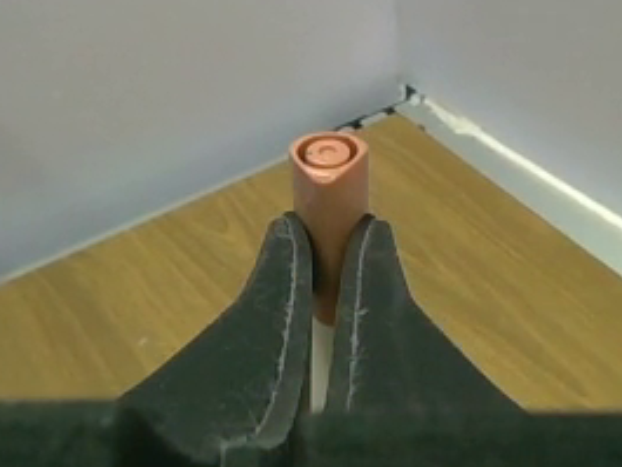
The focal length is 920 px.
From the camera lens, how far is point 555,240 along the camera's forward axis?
53.1 centimetres

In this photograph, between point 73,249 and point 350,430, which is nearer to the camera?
point 350,430

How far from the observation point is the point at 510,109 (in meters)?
0.606

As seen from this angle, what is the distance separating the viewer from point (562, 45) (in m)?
0.533

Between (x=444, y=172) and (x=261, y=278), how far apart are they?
483 millimetres

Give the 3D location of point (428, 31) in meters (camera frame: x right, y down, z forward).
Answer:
(0.085, -0.145, 0.651)

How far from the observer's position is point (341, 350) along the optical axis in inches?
3.73

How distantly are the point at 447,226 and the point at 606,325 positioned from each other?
0.117m

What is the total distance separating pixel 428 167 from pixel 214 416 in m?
0.531

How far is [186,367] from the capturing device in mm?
92

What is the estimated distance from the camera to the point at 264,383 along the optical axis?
8.6cm

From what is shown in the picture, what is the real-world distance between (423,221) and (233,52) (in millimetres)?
179

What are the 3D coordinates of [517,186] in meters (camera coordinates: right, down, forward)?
(0.135, -0.031, 0.594)

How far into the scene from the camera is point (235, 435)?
7.3 cm

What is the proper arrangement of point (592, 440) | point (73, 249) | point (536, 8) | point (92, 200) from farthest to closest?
point (92, 200), point (73, 249), point (536, 8), point (592, 440)

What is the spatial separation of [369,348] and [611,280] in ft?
1.435

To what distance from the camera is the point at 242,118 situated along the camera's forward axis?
25.77 inches

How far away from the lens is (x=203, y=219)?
1.917 ft

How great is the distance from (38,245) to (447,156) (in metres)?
0.274

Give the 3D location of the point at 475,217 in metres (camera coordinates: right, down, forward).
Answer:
(0.100, -0.010, 0.556)

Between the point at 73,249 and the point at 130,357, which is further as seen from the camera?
the point at 73,249

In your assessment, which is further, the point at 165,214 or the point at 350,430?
the point at 165,214

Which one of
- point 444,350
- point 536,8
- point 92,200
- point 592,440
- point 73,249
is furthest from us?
point 92,200
